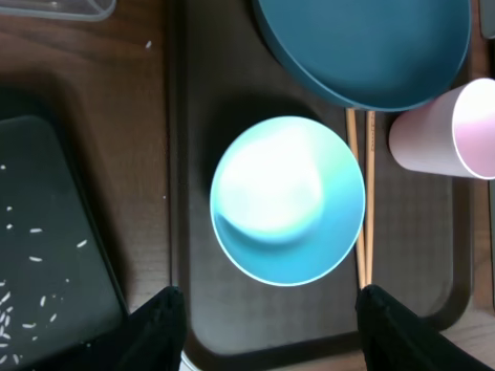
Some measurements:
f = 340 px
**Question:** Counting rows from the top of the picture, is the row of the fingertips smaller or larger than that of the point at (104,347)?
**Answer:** Smaller

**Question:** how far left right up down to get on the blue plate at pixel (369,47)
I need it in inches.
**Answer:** Right by 3.7 in / up by 1.8 in

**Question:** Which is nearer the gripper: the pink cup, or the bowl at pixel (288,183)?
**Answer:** The bowl

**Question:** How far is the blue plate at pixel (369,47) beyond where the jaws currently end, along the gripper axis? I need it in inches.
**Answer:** About 10.5 in

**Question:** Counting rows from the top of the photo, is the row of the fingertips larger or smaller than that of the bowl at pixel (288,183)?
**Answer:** Larger

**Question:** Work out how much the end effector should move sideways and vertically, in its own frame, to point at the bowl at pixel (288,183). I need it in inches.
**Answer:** Right by 0.7 in / down by 2.2 in

